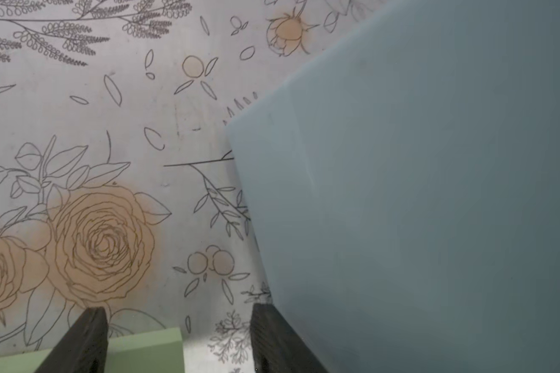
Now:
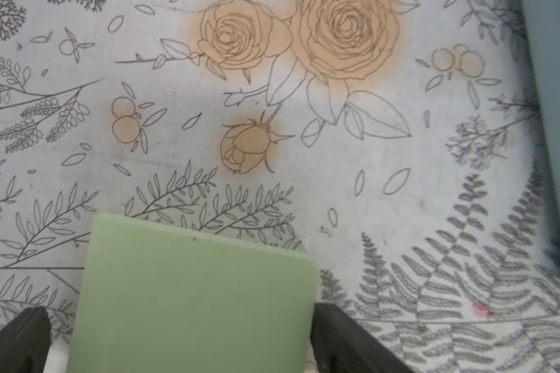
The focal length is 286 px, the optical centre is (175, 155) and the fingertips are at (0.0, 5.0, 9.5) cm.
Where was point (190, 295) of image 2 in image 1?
out of view
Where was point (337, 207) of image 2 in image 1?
out of view
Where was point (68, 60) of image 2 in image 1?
out of view
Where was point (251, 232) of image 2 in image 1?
out of view
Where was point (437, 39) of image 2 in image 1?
[190, 243]
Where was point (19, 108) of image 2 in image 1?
out of view
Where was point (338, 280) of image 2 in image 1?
out of view
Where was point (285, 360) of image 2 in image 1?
out of view
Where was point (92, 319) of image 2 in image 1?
out of view
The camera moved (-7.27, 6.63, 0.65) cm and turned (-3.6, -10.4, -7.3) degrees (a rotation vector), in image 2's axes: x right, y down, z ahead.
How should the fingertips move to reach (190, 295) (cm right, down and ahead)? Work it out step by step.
In image 1: out of view, so can't triangulate
Estimated depth ≈ 8.6 cm
Right of the camera ≈ 0.5 cm
Down from the camera ≈ 4.0 cm
From the fingertips = (right, down, depth) − fingertips = (0.5, 4.0, 8.6) − (0.0, 5.0, 9.5) = (0.5, -1.0, -0.9) cm
If I closed now, would that point be between the fingertips? maybe
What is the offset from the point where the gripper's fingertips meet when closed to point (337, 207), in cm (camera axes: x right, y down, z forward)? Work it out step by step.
In image 1: out of view, so can't triangulate
Estimated depth ≈ 10.2 cm
Right of the camera ≈ 5.8 cm
Down from the camera ≈ 1.7 cm
From the fingertips = (right, down, depth) − fingertips = (5.8, 1.7, 10.2) − (0.0, 5.0, 9.5) = (5.8, -3.3, 0.7) cm
If I closed now, would that point be between the fingertips? no
